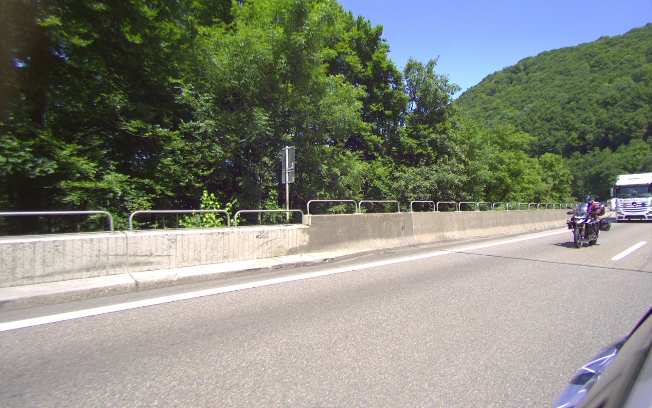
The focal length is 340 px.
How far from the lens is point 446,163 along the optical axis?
2356 centimetres

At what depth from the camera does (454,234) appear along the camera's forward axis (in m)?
14.0

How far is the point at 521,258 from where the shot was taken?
29.8 feet

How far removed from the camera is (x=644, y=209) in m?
27.1

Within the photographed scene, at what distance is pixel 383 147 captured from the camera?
3027cm

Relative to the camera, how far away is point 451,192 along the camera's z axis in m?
21.9

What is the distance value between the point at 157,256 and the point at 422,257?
6.58 meters

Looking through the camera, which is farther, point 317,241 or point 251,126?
point 251,126

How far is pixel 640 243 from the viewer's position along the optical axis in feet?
39.5

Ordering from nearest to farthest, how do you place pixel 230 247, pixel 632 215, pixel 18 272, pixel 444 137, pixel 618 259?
pixel 18 272
pixel 230 247
pixel 618 259
pixel 444 137
pixel 632 215

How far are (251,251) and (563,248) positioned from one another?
984 centimetres

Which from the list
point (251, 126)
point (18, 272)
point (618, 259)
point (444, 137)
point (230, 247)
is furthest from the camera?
point (444, 137)

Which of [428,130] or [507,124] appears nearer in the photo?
[428,130]

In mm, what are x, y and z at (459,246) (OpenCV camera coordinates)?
(4849, 1563, 11884)

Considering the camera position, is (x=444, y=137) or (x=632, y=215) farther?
(x=632, y=215)

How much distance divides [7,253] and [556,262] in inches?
440

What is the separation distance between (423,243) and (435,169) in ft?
36.5

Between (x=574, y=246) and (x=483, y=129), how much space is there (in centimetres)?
1721

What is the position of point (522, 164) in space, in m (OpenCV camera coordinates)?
(19.85, -3.36, 33.40)

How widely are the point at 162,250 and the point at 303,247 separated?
11.3ft

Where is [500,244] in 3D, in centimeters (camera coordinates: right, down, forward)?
(663, 157, 1253)

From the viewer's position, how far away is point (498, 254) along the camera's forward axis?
388 inches

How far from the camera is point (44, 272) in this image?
548 centimetres
